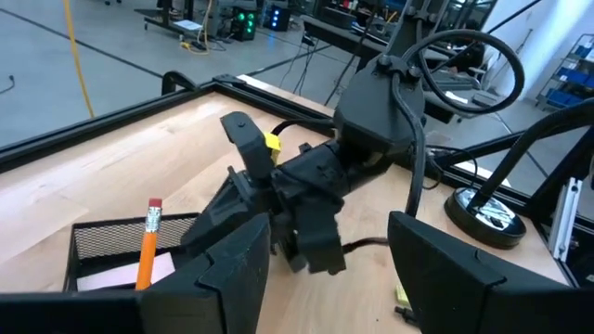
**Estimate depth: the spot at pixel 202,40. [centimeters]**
397.3 cm

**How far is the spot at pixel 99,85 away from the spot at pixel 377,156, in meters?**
2.745 m

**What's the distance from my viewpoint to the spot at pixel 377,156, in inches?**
9.4 in

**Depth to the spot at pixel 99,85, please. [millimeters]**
2345 mm

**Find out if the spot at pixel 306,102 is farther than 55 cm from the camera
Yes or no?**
Yes

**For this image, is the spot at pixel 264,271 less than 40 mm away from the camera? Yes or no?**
No

